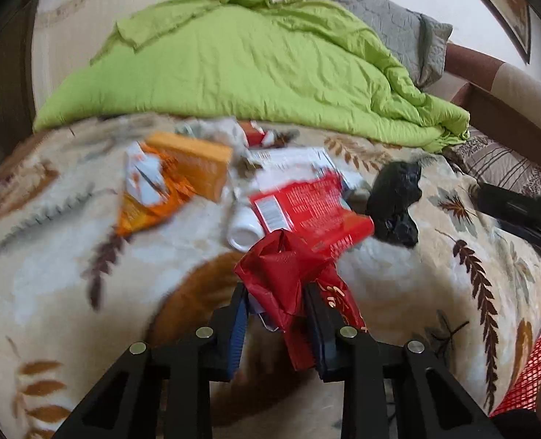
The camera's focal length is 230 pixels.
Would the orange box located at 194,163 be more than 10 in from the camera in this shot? No
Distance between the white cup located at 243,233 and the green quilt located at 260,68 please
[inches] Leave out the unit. 18.2
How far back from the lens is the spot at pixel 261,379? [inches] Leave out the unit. 4.1
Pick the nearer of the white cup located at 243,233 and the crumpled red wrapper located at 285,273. crumpled red wrapper
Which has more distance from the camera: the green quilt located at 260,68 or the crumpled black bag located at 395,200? green quilt
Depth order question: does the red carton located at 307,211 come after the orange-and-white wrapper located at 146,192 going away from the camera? Yes
